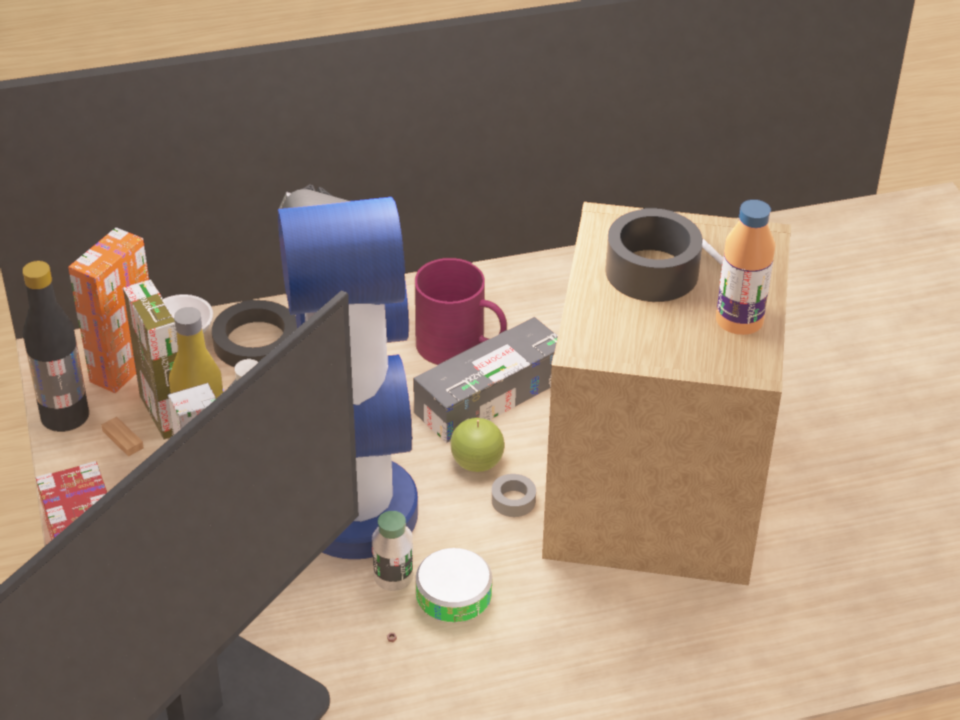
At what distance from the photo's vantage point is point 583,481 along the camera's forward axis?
1.950m

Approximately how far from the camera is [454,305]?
2.216 meters

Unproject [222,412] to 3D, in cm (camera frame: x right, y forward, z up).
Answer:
(-23.4, 162.7, -4.8)

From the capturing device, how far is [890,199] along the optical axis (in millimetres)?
2558

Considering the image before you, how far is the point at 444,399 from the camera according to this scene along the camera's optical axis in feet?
7.054

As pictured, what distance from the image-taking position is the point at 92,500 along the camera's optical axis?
2008 mm

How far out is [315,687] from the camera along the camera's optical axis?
189.3 cm

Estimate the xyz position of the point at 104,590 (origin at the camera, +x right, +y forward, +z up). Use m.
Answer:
(-0.330, 1.578, -0.203)

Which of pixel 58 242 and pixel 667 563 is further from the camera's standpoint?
pixel 58 242

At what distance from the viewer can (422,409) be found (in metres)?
2.194

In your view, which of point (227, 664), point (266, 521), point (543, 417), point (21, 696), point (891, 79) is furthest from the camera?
point (891, 79)

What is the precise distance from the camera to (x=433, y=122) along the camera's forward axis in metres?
2.534

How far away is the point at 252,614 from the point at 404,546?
0.211 m

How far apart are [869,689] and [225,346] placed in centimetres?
89.9

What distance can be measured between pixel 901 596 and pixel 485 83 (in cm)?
94.7

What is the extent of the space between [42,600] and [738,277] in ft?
2.521

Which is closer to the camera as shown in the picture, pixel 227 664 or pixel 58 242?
pixel 227 664
